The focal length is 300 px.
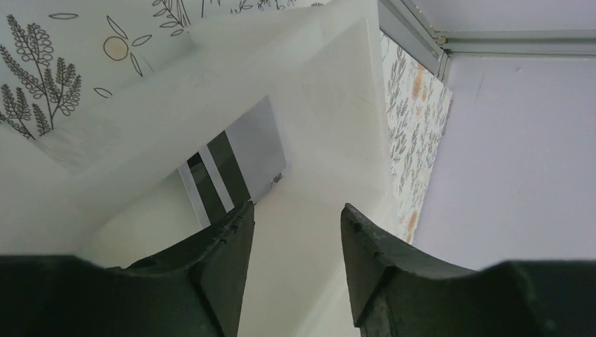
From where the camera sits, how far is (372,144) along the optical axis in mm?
157

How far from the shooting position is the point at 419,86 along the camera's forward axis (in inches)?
15.60

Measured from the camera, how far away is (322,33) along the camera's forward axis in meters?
0.097

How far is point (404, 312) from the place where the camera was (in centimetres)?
5.6

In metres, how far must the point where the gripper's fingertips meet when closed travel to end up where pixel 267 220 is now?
0.049

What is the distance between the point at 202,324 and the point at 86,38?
4.47 inches

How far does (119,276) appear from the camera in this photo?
0.132 feet

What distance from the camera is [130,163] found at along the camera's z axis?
0.205 feet

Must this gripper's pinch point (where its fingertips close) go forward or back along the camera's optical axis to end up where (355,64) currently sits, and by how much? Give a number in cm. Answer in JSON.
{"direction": "back", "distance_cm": 2.1}

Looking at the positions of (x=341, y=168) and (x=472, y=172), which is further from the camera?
(x=472, y=172)

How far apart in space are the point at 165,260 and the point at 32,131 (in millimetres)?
80

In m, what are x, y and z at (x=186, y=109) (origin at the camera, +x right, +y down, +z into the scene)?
(-0.027, -0.015, 0.071)

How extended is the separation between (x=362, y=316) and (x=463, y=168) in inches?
20.74

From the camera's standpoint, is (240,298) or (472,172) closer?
(240,298)

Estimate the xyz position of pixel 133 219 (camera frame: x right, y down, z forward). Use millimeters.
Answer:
(-76, 22, 138)

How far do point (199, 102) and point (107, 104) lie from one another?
0.240 ft

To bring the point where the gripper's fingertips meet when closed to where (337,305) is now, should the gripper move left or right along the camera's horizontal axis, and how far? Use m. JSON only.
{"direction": "right", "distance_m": 0.021}

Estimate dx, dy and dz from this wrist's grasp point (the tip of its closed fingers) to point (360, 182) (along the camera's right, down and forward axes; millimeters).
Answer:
(38, -12, 28)

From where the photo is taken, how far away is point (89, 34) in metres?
0.114

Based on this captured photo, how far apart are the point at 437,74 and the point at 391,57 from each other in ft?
0.706

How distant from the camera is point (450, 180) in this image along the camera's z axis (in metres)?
0.545

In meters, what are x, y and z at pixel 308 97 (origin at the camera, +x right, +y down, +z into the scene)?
(0.005, -0.039, 0.159)

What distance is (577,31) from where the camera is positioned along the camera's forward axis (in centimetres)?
40.2

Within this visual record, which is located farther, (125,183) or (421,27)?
(421,27)

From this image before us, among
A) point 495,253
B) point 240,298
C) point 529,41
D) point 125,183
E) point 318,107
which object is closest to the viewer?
point 125,183

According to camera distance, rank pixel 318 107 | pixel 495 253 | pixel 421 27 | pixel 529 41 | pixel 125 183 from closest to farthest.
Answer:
pixel 125 183 → pixel 318 107 → pixel 421 27 → pixel 529 41 → pixel 495 253
